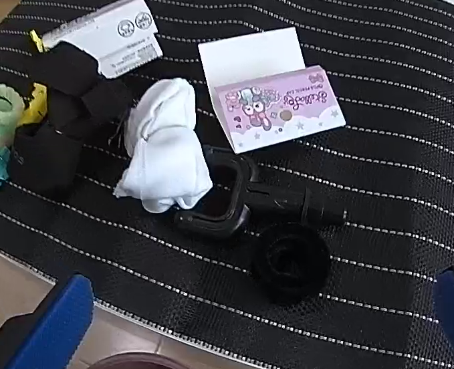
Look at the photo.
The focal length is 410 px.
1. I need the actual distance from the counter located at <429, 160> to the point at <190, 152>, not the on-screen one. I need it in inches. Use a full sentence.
Measured point to point, the counter located at <429, 160> and the point at <190, 152> are 5.2 in apart.
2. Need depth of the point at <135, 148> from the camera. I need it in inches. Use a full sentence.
From the look of it, the point at <135, 148> is 7.3 in from the camera.
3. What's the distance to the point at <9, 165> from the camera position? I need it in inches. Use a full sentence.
The distance from the camera to the point at <9, 165> is 8.2 in.
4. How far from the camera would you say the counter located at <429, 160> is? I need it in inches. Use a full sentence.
From where the picture was taken, the counter located at <429, 160> is about 8.4 in away.
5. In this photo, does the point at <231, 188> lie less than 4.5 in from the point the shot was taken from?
no
